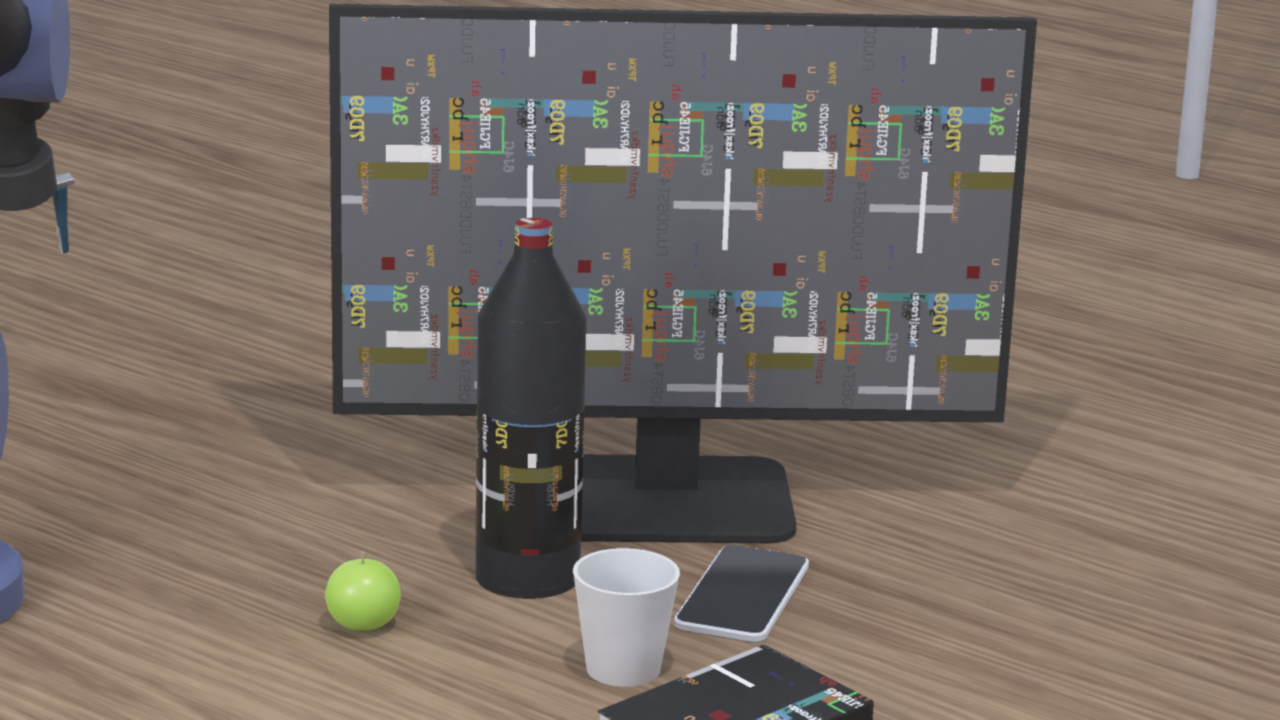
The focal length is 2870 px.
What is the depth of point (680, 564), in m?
2.43
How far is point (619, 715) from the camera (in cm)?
211.0
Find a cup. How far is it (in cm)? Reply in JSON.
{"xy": [625, 613], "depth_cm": 219.2}
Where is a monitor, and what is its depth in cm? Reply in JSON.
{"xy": [684, 225], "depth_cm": 245.2}
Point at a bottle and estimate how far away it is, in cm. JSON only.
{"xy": [530, 424], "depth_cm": 230.7}
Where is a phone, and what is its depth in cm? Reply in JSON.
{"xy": [742, 593], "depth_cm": 236.6}
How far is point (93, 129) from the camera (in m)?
3.54
